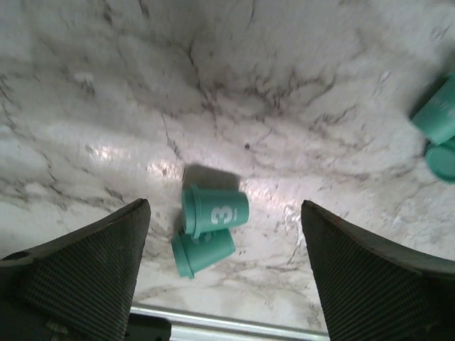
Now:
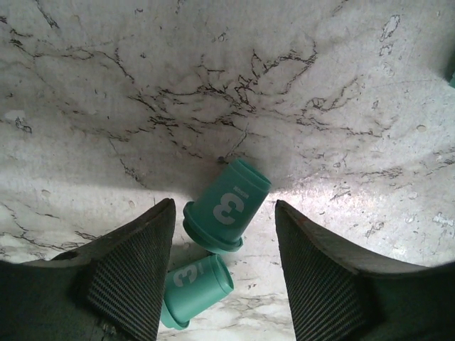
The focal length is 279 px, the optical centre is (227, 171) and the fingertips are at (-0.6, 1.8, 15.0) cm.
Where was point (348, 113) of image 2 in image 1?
[344, 129]
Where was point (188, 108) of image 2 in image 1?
[234, 102]
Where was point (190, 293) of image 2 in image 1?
[204, 250]
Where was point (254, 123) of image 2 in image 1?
[279, 124]
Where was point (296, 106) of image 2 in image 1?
[311, 117]
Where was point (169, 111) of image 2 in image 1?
[218, 101]
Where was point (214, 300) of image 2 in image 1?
[218, 259]
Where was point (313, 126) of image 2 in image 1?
[319, 134]
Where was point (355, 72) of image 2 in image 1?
[356, 101]
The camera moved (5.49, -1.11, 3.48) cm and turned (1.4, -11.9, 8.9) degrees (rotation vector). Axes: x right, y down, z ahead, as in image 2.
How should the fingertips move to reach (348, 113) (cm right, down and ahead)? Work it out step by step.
Match in image 1: (344, 129)
Lens distortion: small
With the camera's turn undone = (344, 129) rotated by (-1.4, 11.9, -8.9) degrees = (410, 107)
Shift in x = 410 - 348 = 62 px
Pixels from centre = 410 - 227 = 183 px
Depth = (focal length * move right - pixels from centre * move ahead) / shift = (279 * 5.49 - 183 * 3.48) / 62 = (1531.71 - 636.84) / 62 = 894.87 / 62 = 14.4 cm
Right of the camera = (x - centre x) * depth / focal length = (348 - 227) * 14.4 / 279 = 6.2 cm
Down from the camera = (y - centre y) * depth / focal length = (113 - 171) * 14.4 / 279 = -3.0 cm
Offset = (right, down, depth) - fingertips = (6.2, -3.0, 14.4) - (-0.6, 1.8, 15.0) = (6.8, -4.8, -0.6) cm
Between the fingers? no
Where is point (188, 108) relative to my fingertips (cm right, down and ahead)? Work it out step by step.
Match in image 1: (234, 102)
Lens distortion: small
With the camera's turn undone = (234, 102) rotated by (-1.4, 11.9, -8.9) degrees = (282, 103)
Shift in x = 282 - 188 = 94 px
Pixels from centre = 282 - 227 = 55 px
Depth = (focal length * move right - pixels from centre * move ahead) / shift = (279 * 5.49 - 55 * 3.48) / 94 = (1531.71 - 191.4) / 94 = 1340.31 / 94 = 14.3 cm
Right of the camera = (x - centre x) * depth / focal length = (188 - 227) * 14.3 / 279 = -2.0 cm
Down from the camera = (y - centre y) * depth / focal length = (108 - 171) * 14.3 / 279 = -3.2 cm
Offset = (right, down, depth) - fingertips = (-2.0, -3.2, 14.3) - (-0.6, 1.8, 15.0) = (-1.4, -5.0, -0.7) cm
Between the fingers? no
